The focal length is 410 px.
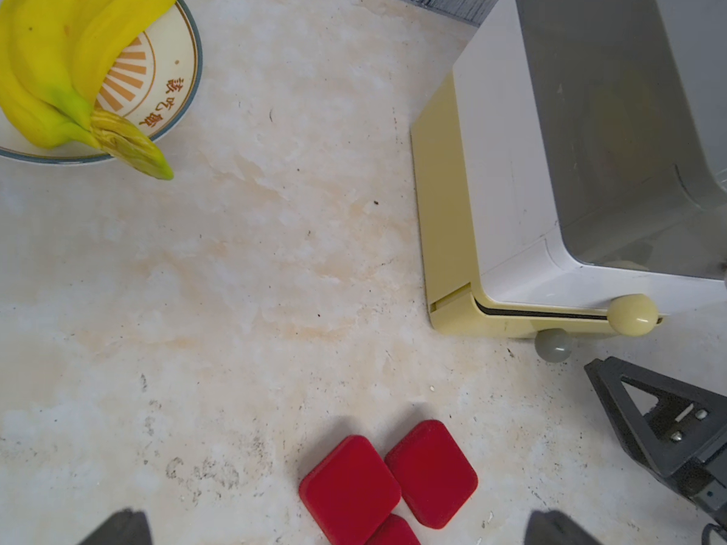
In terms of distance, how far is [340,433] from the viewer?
300mm

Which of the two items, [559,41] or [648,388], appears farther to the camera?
[648,388]

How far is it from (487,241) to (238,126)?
0.221 m

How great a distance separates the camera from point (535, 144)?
0.260 metres

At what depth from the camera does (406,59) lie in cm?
44.7

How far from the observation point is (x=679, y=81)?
194 millimetres

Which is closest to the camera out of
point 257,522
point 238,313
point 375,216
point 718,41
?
point 718,41

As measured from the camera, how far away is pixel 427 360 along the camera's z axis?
1.140 ft

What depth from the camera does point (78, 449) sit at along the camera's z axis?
0.759 feet

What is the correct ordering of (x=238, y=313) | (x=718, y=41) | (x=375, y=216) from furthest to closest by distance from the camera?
(x=375, y=216) → (x=238, y=313) → (x=718, y=41)

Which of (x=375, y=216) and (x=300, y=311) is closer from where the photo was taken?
(x=300, y=311)

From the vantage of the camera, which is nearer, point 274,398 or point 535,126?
point 535,126

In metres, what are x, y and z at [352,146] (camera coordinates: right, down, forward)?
(-0.011, -0.108, 0.386)

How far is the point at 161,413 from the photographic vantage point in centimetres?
25.6

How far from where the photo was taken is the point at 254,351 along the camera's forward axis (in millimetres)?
293

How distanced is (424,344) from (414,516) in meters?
0.123

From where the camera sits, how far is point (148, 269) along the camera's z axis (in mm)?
279

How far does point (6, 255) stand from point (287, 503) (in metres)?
0.243

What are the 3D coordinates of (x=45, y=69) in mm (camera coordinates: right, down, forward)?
(-191, -114, 233)

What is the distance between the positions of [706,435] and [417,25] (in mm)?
433

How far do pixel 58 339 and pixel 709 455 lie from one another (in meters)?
0.435

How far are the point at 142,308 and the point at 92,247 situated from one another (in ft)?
0.173

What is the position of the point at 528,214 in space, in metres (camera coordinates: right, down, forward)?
(0.098, -0.032, 0.259)
